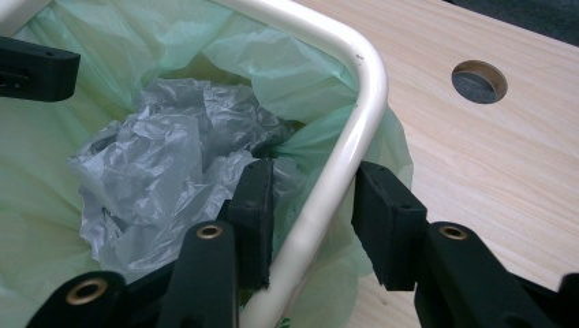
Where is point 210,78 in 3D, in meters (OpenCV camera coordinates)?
(-0.039, -0.043, 0.149)

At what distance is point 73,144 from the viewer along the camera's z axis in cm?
16.8

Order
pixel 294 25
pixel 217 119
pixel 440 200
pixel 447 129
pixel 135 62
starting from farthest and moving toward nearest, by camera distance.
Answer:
pixel 447 129, pixel 440 200, pixel 135 62, pixel 217 119, pixel 294 25

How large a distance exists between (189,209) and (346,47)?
81mm

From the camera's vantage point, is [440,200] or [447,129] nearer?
[440,200]

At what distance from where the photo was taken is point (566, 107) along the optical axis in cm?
25.6

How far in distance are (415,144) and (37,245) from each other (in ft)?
0.889

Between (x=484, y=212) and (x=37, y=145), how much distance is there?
291 mm

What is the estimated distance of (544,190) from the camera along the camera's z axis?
23.0 centimetres

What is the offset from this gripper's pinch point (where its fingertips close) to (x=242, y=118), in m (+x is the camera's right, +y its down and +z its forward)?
(-0.029, -0.027, 0.019)

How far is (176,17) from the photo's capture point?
0.419 feet

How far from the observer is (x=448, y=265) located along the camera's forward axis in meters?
0.058

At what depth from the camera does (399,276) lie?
74 mm

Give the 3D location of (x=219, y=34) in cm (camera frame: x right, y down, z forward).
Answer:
(-2.8, -5.3, 12.1)

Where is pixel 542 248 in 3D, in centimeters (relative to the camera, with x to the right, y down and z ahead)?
(18.5, 6.1, 21.5)

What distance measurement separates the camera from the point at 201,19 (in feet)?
0.400

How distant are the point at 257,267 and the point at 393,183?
0.042 meters

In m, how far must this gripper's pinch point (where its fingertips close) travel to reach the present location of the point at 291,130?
0.044

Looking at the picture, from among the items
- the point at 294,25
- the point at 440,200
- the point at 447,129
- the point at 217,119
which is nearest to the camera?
the point at 294,25

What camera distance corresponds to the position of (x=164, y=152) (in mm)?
113

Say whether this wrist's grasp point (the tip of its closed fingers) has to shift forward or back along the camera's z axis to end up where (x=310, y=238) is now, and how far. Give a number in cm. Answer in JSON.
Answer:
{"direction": "back", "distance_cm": 3.5}

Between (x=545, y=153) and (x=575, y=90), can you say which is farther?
(x=575, y=90)

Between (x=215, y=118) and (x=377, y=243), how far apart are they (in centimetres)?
8.6

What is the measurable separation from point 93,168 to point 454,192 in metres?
0.238

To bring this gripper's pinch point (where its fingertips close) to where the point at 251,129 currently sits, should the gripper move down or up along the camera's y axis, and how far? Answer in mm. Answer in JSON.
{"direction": "up", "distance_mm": 22}

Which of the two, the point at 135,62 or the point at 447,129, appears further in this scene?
the point at 447,129

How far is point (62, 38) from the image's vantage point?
14.4 cm
